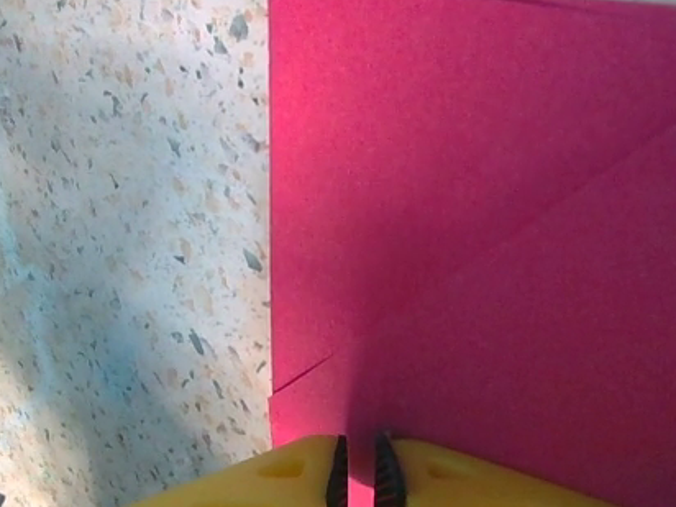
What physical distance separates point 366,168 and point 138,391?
0.295 feet

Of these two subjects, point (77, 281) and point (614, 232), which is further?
point (77, 281)

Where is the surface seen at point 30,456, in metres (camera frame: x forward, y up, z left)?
(0.207, -0.064, 0.097)

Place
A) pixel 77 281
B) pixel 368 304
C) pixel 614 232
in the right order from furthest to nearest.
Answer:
pixel 77 281
pixel 368 304
pixel 614 232

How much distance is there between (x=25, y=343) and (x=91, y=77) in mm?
94

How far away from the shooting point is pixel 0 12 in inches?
5.23

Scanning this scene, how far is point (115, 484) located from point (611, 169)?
151mm

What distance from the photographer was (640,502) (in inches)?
2.61

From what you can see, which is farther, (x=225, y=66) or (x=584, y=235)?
(x=225, y=66)

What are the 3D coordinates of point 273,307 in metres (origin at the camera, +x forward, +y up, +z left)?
(0.098, -0.008, 0.010)

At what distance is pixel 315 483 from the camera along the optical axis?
75 mm

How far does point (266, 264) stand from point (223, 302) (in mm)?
15

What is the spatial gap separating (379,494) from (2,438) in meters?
0.186

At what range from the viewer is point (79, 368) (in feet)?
0.524

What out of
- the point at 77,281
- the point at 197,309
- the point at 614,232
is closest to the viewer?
the point at 614,232

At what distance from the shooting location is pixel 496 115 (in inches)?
2.51

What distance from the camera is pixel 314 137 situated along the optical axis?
0.267ft

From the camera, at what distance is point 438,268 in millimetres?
74

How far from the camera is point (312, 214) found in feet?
0.282

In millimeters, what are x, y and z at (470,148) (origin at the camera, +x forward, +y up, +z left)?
(67, 11, -14)

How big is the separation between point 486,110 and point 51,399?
6.19 inches

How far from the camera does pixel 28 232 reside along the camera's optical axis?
0.156 m

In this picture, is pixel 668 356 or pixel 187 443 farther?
pixel 187 443
